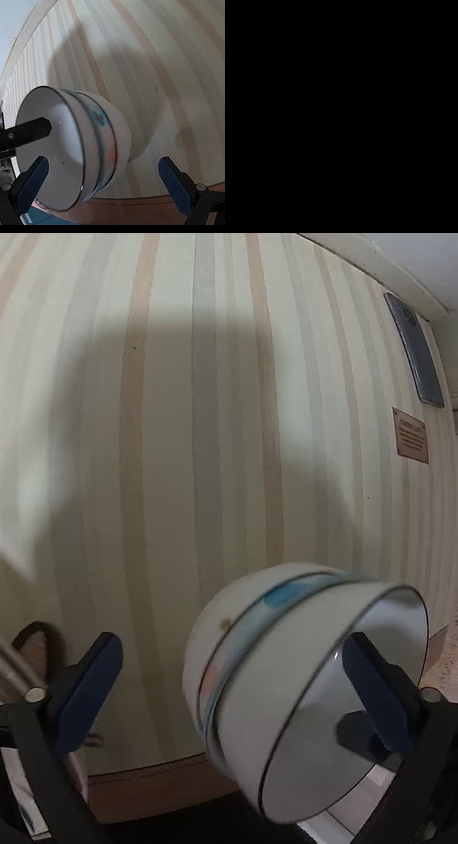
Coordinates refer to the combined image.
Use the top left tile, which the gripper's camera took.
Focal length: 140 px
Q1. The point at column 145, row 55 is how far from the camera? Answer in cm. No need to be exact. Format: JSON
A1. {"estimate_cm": 15}

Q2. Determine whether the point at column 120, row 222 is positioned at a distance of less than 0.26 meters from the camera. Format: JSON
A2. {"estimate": true}

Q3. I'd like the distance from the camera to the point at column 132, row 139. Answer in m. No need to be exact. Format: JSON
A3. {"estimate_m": 0.16}

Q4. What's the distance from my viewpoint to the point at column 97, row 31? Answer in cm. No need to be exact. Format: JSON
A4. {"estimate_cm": 19}

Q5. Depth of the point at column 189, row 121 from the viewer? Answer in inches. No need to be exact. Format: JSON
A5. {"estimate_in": 5}

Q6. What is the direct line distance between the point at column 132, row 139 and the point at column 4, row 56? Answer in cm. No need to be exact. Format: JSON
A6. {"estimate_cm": 53}

